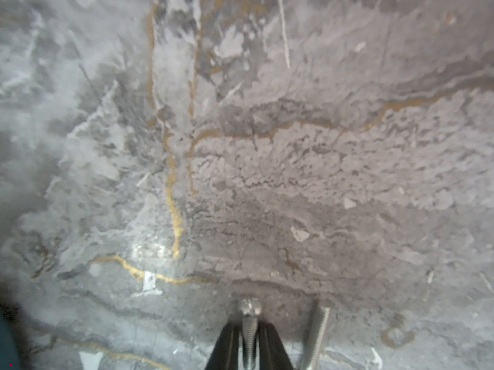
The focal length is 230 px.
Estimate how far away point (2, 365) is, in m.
0.081
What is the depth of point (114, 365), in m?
0.100
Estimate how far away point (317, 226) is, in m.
0.082
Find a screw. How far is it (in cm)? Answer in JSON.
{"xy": [249, 306], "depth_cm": 9.1}
